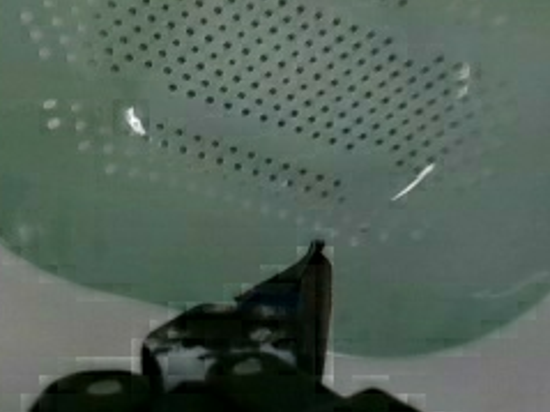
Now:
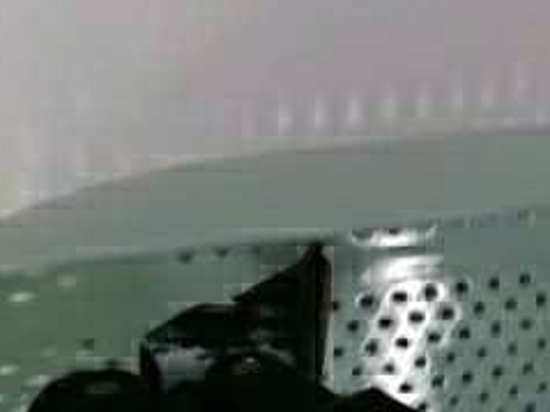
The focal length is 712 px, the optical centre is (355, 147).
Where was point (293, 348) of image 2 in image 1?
on the gripper
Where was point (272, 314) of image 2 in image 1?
on the gripper
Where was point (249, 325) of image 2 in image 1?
on the gripper
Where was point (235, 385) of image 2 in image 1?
on the gripper
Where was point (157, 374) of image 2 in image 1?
on the gripper
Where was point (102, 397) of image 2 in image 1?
on the gripper
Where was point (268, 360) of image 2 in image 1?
on the gripper
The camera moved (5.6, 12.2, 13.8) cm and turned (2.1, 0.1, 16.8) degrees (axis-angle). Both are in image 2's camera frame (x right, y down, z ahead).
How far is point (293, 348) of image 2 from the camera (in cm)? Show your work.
Match in image 1: it moves with the camera, so can't triangulate
Depth by eye ≈ 11.6 cm
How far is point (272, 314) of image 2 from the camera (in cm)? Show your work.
Match in image 1: it moves with the camera, so can't triangulate
Depth by eye ≈ 12.3 cm
